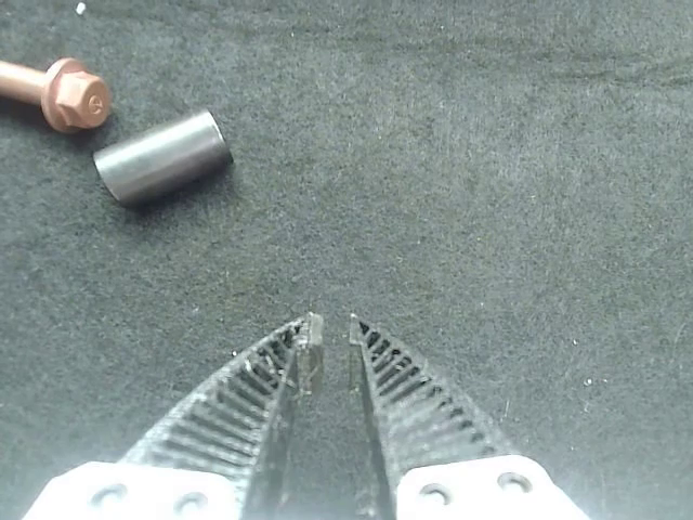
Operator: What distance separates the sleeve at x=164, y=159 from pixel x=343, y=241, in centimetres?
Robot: 5.9cm
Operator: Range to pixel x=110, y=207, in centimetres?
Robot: 15.1cm
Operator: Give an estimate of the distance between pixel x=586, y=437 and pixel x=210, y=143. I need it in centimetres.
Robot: 14.6cm
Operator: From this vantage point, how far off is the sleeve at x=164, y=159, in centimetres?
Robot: 14.5cm
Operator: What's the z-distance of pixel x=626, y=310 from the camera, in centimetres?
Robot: 16.1cm
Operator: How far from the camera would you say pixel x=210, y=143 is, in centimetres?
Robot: 14.7cm
